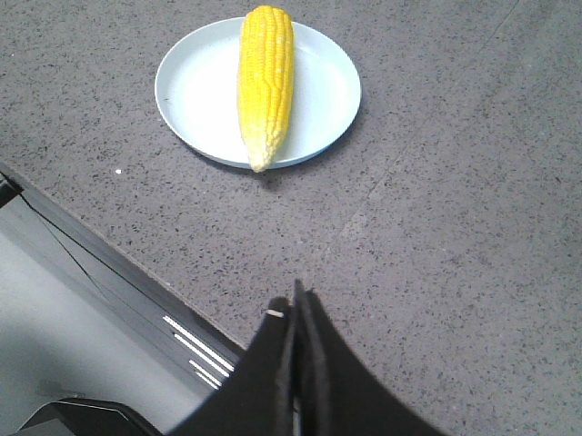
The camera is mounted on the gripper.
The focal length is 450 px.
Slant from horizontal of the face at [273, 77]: 15 degrees
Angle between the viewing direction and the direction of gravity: 30 degrees
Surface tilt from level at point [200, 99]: 1 degree
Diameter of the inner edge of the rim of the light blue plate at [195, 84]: 176 millimetres
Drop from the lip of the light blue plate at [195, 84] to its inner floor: 17 millimetres
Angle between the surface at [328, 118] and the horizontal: 20 degrees
